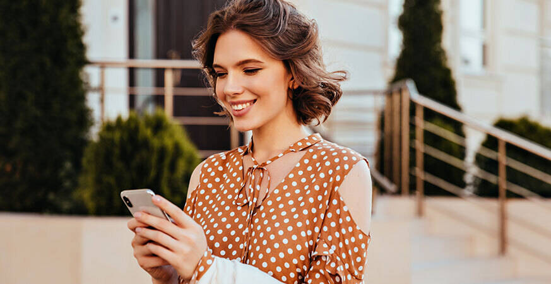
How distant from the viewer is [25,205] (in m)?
4.67

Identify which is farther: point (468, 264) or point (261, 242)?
point (468, 264)

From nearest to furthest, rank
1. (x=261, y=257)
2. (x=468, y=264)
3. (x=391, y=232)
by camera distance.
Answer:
(x=261, y=257) → (x=391, y=232) → (x=468, y=264)

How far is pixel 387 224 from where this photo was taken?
4.25 m

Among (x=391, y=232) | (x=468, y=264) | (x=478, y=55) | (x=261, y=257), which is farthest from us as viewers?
(x=478, y=55)

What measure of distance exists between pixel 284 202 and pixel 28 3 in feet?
13.2

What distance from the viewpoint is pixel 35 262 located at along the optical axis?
4254 mm

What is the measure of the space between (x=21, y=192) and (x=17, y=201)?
0.25 ft

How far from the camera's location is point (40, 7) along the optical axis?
15.7 ft

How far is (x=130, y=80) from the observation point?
6742 millimetres

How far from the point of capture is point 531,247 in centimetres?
564

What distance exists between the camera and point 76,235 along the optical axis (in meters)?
4.06

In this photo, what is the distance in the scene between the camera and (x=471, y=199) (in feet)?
19.4

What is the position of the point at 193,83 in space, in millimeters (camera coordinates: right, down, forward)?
(-862, -613, 6664)

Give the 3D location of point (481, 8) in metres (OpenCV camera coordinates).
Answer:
(3.23, -2.09, 9.92)

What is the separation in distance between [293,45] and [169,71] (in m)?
3.83

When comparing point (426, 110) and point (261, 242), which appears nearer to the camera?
point (261, 242)

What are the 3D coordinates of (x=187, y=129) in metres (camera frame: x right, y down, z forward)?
(-0.94, -0.14, 6.75)

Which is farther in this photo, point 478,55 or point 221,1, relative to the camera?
point 478,55

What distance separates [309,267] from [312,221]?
10 cm

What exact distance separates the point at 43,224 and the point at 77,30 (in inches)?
61.6

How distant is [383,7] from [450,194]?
9.56ft

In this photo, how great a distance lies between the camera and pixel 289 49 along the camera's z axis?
1436 mm
